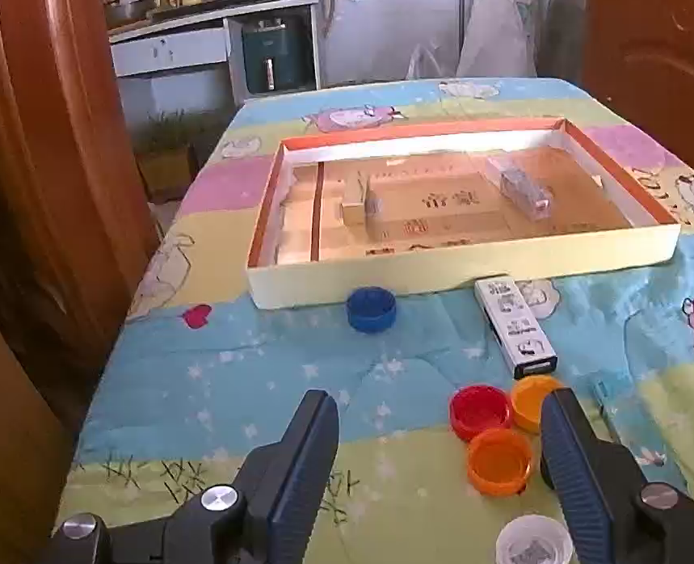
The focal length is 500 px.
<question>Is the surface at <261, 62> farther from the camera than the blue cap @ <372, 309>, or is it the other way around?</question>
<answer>Looks like the surface at <261, 62>.</answer>
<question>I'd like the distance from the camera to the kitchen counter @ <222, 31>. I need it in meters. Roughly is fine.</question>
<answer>The kitchen counter @ <222, 31> sits about 1.59 meters away.</answer>
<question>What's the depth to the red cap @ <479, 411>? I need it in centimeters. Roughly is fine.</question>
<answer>Estimated at 23 centimeters.</answer>
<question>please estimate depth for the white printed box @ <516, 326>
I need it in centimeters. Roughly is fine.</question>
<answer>About 27 centimeters.</answer>
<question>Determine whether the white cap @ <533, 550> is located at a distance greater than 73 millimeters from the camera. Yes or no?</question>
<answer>yes</answer>
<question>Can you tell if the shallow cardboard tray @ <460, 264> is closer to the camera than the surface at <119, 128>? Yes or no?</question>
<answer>yes</answer>
